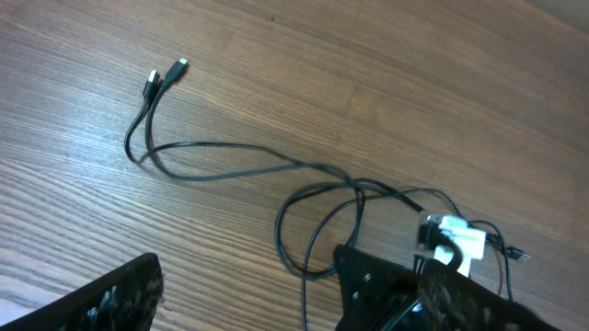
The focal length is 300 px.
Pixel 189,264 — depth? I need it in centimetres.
29.2 cm
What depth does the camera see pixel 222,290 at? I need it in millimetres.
294 mm
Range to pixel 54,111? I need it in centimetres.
29.1 cm
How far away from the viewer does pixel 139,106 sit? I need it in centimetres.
31.2 cm
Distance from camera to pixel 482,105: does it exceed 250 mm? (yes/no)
yes
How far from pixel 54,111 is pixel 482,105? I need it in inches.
20.8 in
